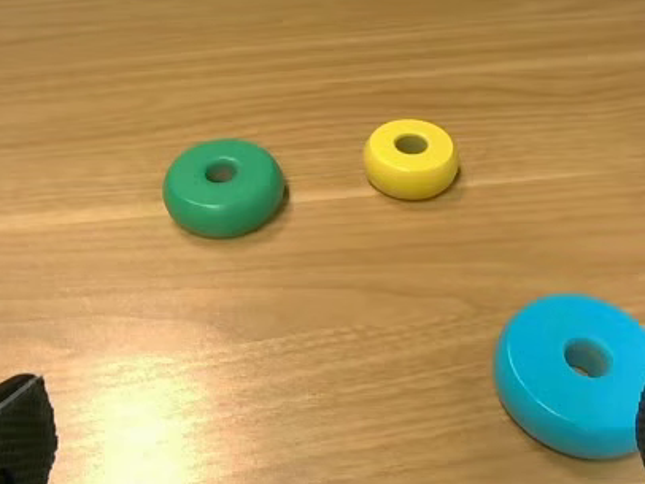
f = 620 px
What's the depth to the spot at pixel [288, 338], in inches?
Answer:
about 10.1 inches
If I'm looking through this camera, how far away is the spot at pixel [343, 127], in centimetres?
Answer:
about 35.4 centimetres
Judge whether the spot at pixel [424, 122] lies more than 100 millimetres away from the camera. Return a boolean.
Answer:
true
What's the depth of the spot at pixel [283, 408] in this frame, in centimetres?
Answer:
about 23.4 centimetres
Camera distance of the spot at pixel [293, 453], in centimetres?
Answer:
about 22.2 centimetres
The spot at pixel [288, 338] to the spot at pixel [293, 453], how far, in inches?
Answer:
about 1.9 inches
